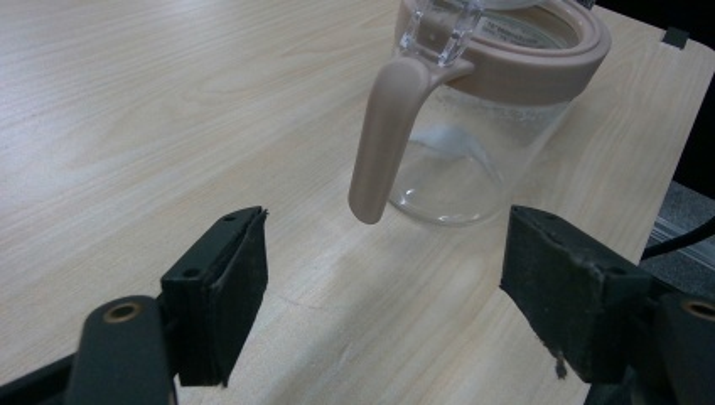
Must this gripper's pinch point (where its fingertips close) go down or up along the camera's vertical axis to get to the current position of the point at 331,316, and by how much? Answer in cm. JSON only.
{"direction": "down", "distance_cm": 3.9}

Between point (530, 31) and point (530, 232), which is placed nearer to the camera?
point (530, 232)

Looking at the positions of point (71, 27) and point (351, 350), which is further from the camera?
point (71, 27)

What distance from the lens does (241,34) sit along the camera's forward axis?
0.29 m

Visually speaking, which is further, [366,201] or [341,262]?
[341,262]

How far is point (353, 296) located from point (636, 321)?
110 mm

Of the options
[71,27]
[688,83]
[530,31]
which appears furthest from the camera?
[688,83]

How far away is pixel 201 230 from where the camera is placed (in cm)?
17.1

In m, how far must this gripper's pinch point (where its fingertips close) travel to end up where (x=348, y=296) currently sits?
0.06

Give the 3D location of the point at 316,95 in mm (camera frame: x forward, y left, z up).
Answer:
(249, 28, 73)

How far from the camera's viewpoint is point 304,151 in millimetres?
213

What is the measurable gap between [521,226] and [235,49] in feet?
0.85

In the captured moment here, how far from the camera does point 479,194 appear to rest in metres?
0.17

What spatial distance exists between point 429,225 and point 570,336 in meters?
0.12

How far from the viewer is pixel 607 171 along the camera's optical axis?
231 mm

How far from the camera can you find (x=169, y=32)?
0.922 ft

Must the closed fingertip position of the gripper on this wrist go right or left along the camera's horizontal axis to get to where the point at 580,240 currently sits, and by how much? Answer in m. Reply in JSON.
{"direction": "right", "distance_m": 0.037}

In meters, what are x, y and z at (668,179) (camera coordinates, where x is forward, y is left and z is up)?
(0.231, -0.198, 0.015)

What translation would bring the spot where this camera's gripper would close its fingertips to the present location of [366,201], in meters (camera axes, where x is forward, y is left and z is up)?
(0.034, 0.006, 0.008)

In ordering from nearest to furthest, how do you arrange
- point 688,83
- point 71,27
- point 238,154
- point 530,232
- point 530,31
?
1. point 530,232
2. point 530,31
3. point 238,154
4. point 71,27
5. point 688,83

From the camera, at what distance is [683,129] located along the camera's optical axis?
0.882 ft

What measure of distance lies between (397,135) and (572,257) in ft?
0.22

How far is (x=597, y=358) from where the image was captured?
67 millimetres

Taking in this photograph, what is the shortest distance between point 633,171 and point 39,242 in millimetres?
326

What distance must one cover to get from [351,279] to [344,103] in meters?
0.13

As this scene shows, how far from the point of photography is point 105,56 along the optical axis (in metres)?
0.25

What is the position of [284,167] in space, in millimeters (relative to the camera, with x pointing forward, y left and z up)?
(203, 41, 19)
